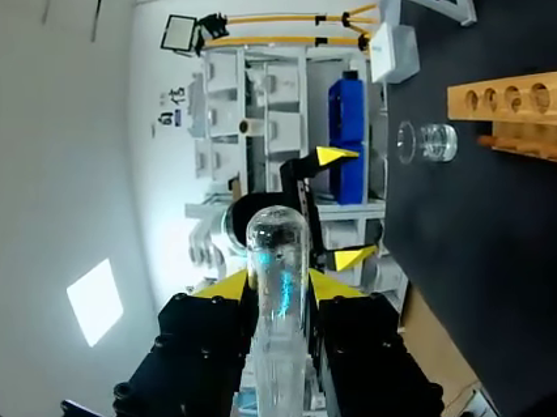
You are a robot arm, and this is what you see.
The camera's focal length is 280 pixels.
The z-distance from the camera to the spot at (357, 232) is 1.96 m.
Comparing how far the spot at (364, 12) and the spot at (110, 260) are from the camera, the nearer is the spot at (364, 12).
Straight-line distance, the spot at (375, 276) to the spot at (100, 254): 2.34 m.
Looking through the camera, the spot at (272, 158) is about 1.93 m away.
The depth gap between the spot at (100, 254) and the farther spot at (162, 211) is 0.53 m.
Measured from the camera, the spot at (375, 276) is 2.13 m away.
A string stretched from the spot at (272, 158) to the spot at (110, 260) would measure 1.75 m.
